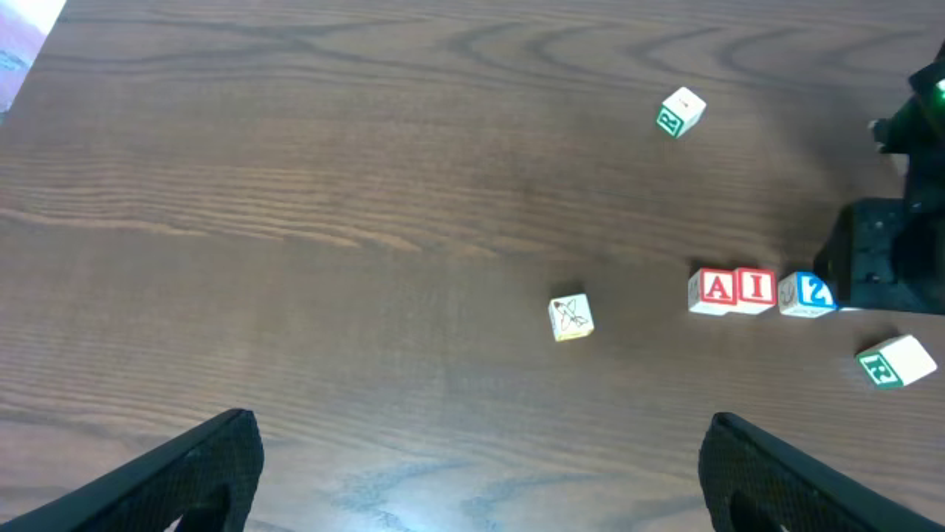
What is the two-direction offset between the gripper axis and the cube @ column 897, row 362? right 32.3 centimetres, down 15.5 centimetres
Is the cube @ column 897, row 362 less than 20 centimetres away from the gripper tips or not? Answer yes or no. no
